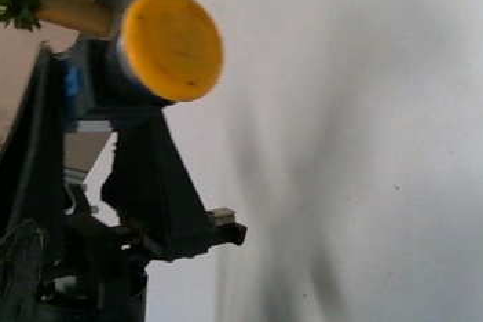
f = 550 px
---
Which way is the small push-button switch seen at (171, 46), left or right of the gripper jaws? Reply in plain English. For alignment with the small push-button switch seen at (171, 46), the direction of travel is left.
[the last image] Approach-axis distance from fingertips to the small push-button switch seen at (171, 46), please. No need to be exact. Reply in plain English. Projected onto the approach axis, the distance from the fingertips to the small push-button switch seen at (171, 46) comes to 85 millimetres.
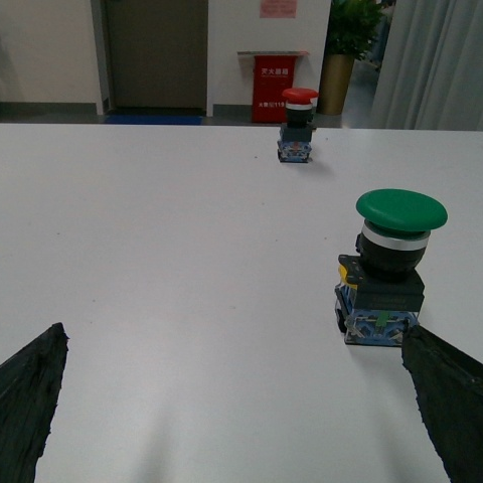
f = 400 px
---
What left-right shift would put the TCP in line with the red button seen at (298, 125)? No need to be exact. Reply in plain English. The side-to-side move that centers the gripper on the red button seen at (298, 125) is 102 millimetres to the right.
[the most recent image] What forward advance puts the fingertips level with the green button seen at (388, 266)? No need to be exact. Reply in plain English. Moving straight along its axis, the tool tip reaches the level of the green button seen at (388, 266) after 72 millimetres.
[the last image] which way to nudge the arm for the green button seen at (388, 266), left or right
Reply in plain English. To line up with the green button seen at (388, 266), the gripper must shift right.
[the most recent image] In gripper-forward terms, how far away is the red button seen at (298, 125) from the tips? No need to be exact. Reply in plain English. The gripper's remaining advance to be level with the red button seen at (298, 125) is 366 millimetres.
